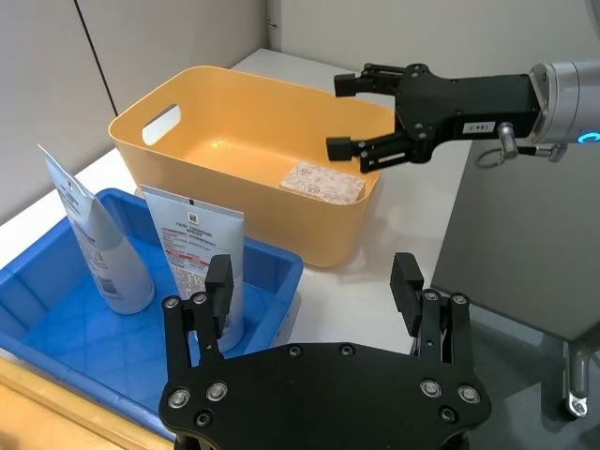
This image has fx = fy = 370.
the light-blue pouch at (199, 254) depth (from camera) - 26.4 cm
point (297, 53) depth (from camera) - 86.6 cm
the large yellow basket at (328, 235) depth (from camera) - 37.8 cm
